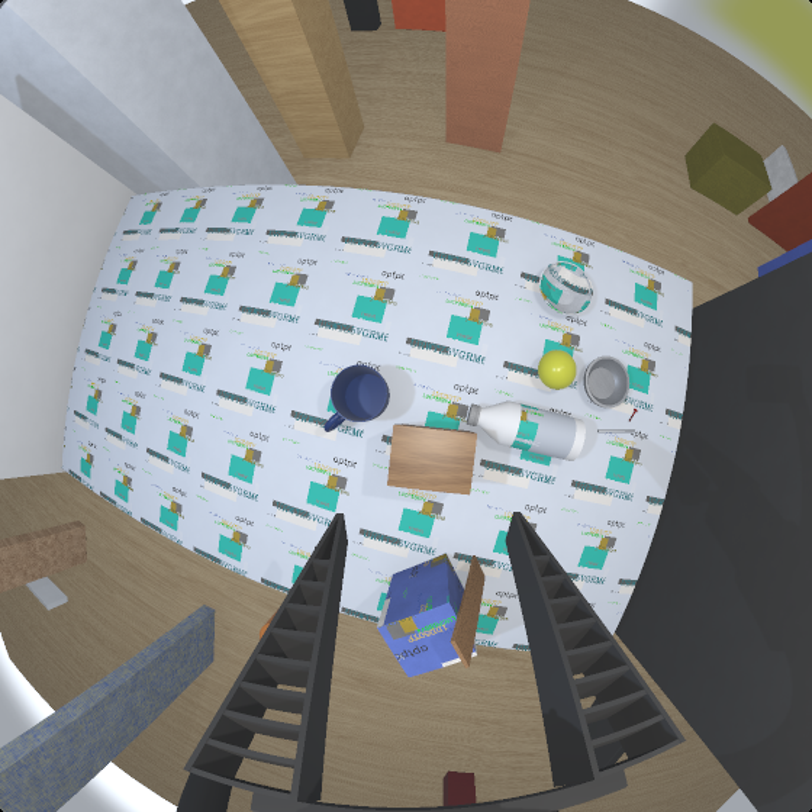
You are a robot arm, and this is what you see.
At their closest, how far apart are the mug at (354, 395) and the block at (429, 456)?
0.027 m
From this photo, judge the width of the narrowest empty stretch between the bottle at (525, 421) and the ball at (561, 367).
0.033 m
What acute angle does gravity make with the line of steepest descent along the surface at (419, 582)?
0°
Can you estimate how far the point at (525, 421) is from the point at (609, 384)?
0.179 m
